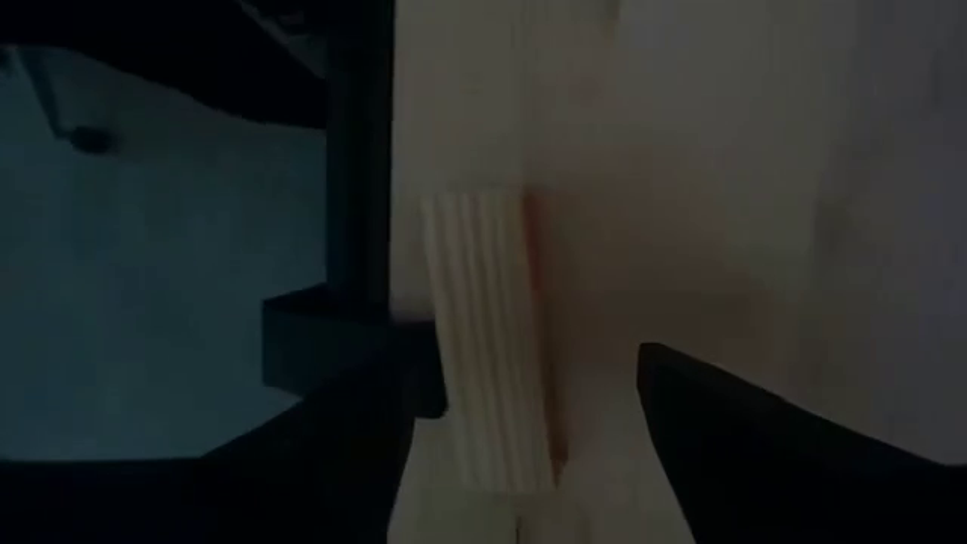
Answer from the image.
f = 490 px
Operator: Tell me how wide the tan wooden bar is. Report lengths in mm. Tell me briefly.
Robot: A grasp on the tan wooden bar requires a jaw opening of about 28 mm.
Operator: What's the physical length of the tan wooden bar in mm? Tell me briefly.
Robot: The overall length of the tan wooden bar works out to 81 mm.
Operator: For this image, determine the depth of the dark frame rail. Report lengths in mm. Tell me briefly.
Robot: The dark frame rail appears at a camera distance of 142 mm.
